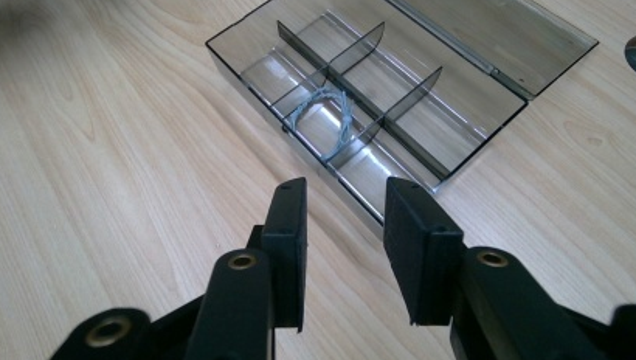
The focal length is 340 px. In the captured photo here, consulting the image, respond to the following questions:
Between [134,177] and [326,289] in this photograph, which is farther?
[134,177]

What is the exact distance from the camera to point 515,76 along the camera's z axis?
0.268 m

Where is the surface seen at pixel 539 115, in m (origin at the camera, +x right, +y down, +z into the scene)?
(0.168, -0.049, 0.256)

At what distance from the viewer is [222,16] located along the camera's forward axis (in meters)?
0.307

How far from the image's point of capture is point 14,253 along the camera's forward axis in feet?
0.772

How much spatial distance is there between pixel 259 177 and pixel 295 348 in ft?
0.383

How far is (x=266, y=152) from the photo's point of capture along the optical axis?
0.836 ft

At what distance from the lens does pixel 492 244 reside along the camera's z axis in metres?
0.222

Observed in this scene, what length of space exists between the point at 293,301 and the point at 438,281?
0.032 metres

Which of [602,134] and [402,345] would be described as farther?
[602,134]

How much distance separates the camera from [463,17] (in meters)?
0.291

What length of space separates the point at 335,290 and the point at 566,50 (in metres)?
0.267

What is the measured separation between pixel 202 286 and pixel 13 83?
0.253 metres

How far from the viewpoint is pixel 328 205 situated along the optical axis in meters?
0.237

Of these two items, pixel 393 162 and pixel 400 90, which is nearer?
pixel 393 162

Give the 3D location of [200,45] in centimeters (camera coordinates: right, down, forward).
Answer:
(-10.3, -11.8, 29.6)

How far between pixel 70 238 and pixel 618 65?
0.437 m

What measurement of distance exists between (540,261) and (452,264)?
0.188 metres

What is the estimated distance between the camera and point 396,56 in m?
0.279

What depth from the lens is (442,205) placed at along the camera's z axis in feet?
0.766

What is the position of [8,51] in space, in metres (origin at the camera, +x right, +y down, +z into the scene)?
(-0.280, -0.116, 0.303)

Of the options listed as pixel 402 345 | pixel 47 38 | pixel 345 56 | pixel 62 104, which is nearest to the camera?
pixel 402 345

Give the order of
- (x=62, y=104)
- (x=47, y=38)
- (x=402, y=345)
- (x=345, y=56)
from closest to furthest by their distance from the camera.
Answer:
(x=402, y=345) → (x=345, y=56) → (x=62, y=104) → (x=47, y=38)
